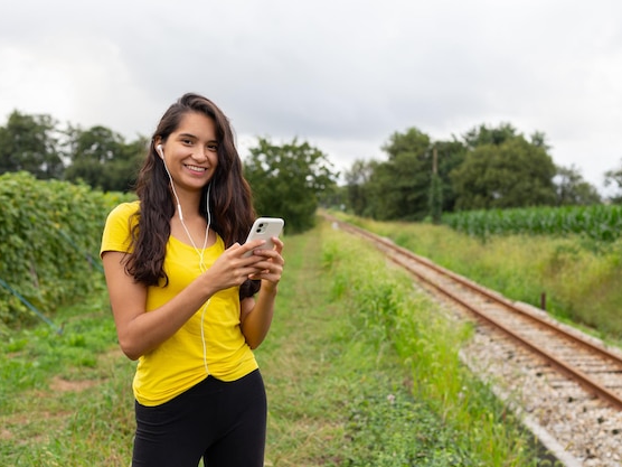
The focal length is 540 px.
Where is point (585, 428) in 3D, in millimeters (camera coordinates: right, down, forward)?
(2867, 2032, 5627)

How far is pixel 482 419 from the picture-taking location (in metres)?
4.94

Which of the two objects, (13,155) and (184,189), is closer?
(184,189)

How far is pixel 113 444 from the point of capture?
12.3ft

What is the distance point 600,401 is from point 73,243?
8975 mm

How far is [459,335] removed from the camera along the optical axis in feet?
27.2

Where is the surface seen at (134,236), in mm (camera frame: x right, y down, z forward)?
(-552, 11, 1705)

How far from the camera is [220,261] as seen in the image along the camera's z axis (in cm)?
162

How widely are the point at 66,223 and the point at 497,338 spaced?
8.15 m

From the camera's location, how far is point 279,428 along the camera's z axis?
178 inches

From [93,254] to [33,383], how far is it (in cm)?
654

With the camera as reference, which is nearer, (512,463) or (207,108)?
(207,108)

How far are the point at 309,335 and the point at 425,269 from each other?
1110cm

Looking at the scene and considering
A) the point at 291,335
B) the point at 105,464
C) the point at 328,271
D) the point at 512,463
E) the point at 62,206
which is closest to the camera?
the point at 105,464

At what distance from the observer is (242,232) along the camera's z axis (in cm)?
205

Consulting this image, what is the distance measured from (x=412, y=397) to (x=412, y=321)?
1819 millimetres

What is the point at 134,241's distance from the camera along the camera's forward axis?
1692mm

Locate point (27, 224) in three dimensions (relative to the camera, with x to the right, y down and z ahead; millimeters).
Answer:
(-4468, -141, 8586)

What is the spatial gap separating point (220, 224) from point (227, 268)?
41cm

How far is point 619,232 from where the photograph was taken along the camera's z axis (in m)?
17.0

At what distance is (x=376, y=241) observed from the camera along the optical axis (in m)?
31.7

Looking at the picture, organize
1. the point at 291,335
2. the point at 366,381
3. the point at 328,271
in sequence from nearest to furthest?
the point at 366,381 → the point at 291,335 → the point at 328,271

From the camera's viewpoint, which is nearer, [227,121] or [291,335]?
[227,121]
